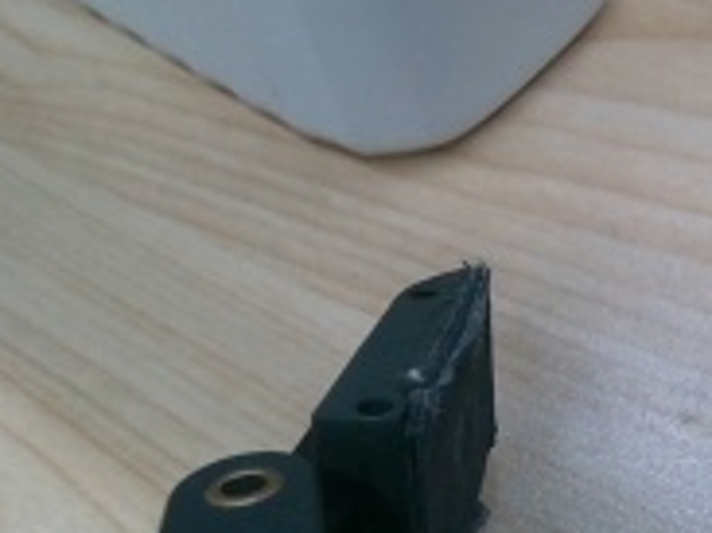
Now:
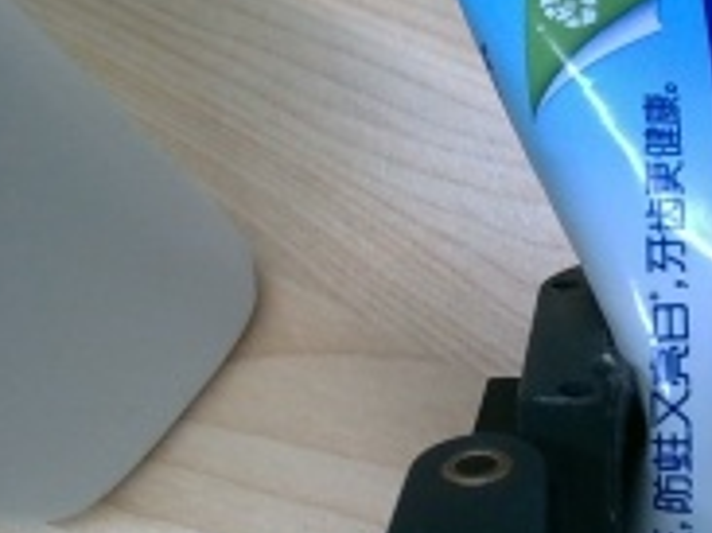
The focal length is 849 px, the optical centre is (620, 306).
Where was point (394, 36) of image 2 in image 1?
out of view
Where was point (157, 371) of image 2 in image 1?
out of view
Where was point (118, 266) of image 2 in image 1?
out of view
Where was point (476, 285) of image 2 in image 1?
out of view
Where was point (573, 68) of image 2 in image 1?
out of view
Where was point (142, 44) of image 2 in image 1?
out of view
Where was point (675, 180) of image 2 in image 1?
out of view
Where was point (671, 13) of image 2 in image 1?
out of view
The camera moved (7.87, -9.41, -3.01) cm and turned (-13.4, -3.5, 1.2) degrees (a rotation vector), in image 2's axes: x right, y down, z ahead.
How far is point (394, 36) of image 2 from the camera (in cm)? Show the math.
Match in image 1: out of view, so can't triangulate
Estimated depth ≈ 19.4 cm
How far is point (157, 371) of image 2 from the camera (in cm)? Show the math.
Match in image 1: out of view, so can't triangulate
Estimated depth ≈ 15.1 cm
